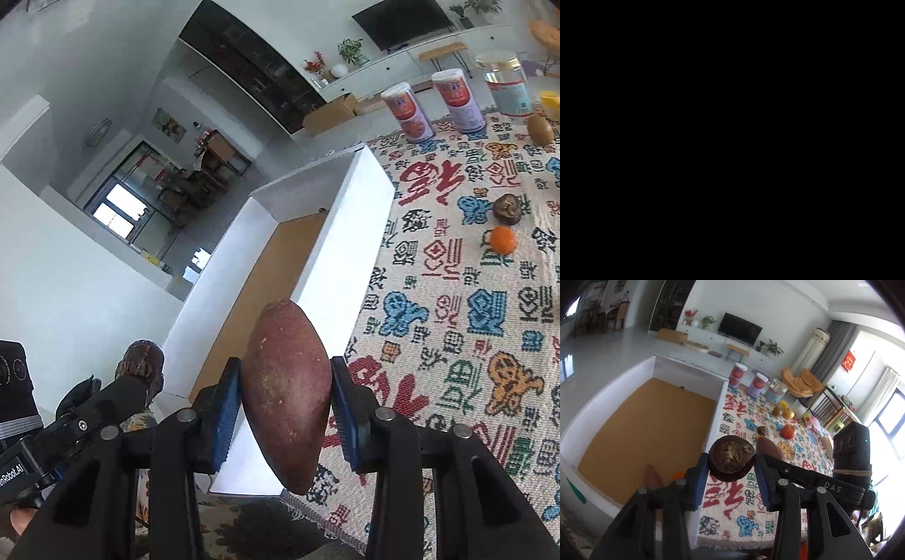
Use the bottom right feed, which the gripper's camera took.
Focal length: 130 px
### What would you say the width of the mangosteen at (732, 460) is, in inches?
about 1.6 inches

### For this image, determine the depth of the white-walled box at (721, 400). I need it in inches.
about 14.4 inches

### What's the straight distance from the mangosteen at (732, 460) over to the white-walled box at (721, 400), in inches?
about 10.8 inches

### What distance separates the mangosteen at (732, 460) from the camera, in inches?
about 4.3 inches

